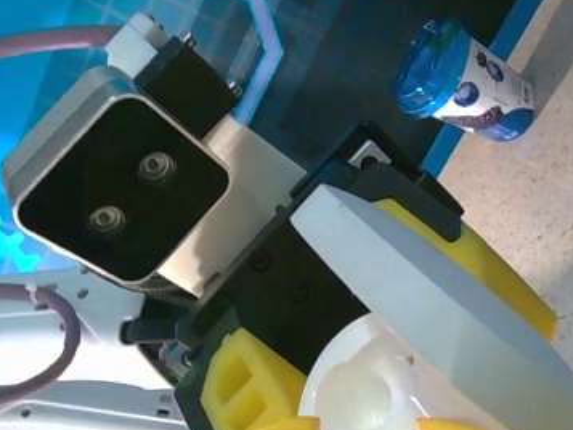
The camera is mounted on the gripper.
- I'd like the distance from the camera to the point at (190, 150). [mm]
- 161 millimeters
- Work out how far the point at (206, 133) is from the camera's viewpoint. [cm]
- 17.4 centimeters
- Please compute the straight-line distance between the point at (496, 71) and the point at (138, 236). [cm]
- 45.1 centimeters
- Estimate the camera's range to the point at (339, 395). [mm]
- 121 millimeters
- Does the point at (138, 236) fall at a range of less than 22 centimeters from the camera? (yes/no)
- Yes
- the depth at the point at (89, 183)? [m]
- 0.153 meters
